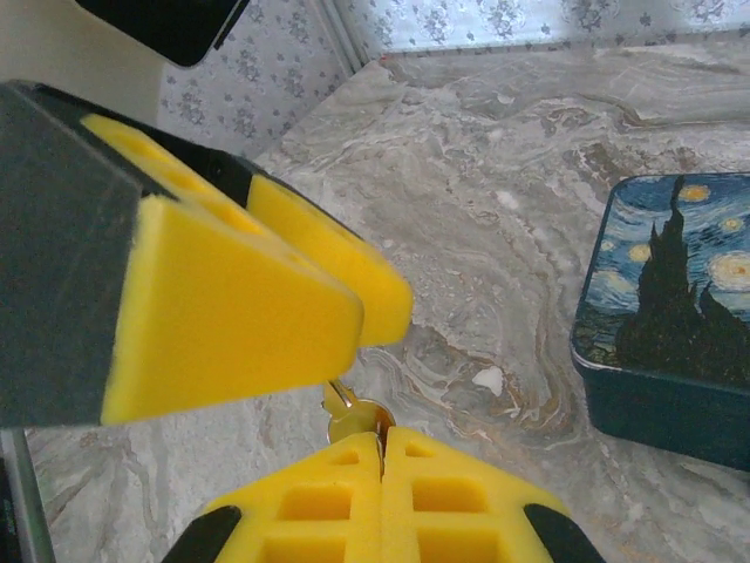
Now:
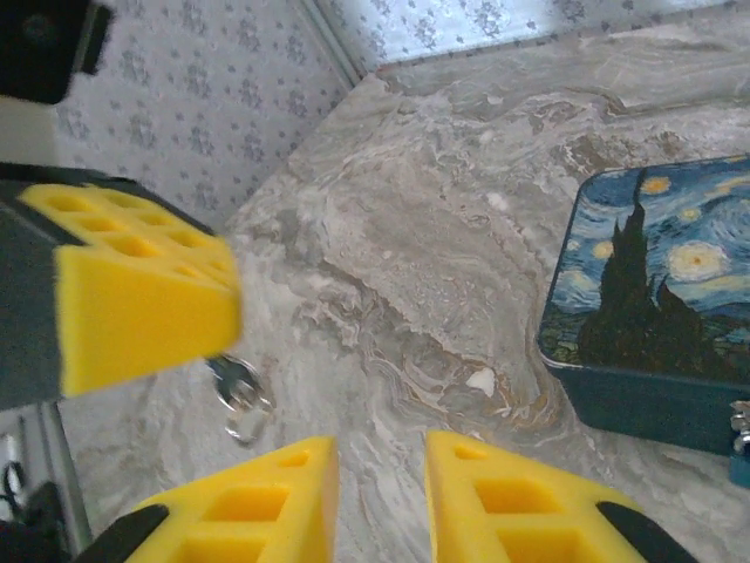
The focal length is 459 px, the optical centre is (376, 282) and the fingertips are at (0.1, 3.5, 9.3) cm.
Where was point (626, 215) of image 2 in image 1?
[663, 220]
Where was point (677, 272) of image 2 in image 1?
[721, 281]
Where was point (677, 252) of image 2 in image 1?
[720, 261]
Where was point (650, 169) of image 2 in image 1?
[688, 177]
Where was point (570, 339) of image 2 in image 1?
[606, 340]
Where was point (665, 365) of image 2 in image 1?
[711, 374]
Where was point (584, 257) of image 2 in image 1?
[619, 259]
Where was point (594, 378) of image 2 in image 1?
[632, 382]
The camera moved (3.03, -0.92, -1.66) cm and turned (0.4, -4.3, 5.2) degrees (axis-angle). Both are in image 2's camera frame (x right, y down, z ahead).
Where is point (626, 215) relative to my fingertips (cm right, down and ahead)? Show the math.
In image 1: (663, 220)
Lens distortion: small
Without the rotation = (663, 220) rotated by (-0.4, 4.3, -5.2) degrees = (706, 191)
Shift in x = 706 - 626 = 80 px
Pixels from centre = 706 - 376 = 330 px
Depth = (focal length × move right - pixels from centre × move ahead) / shift = (459 × 3.03 - 330 × (-1.66)) / 80 = (1390.77 - (-547.8)) / 80 = 1938.57 / 80 = 24.2 cm
Right of the camera = (x - centre x) × depth / focal length = (626 - 376) × 24.2 / 459 = 13.2 cm
Down from the camera = (y - centre y) × depth / focal length = (215 - 282) × 24.2 / 459 = -3.5 cm
Offset = (right, down, depth) - fingertips = (13.2, -3.5, 24.2) - (0.1, 3.5, 9.3) = (13.1, -7.0, 14.9) cm
Between the fingers? no
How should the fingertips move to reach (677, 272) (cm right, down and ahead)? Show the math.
In image 1: (721, 281)
Lens distortion: small
Without the rotation = (721, 281) rotated by (-0.4, 4.3, -5.2) degrees = (777, 249)
Shift in x = 777 - 677 = 100 px
Pixels from centre = 777 - 376 = 401 px
Depth = (focal length × move right - pixels from centre × move ahead) / shift = (459 × 3.03 - 401 × (-1.66)) / 100 = (1390.77 - (-665.66)) / 100 = 2056.43 / 100 = 20.6 cm
Right of the camera ≈ 13.7 cm
Down from the camera ≈ -0.4 cm
Offset = (right, down, depth) - fingertips = (13.7, -0.4, 20.6) - (0.1, 3.5, 9.3) = (13.6, -3.9, 11.3) cm
Between the fingers? no
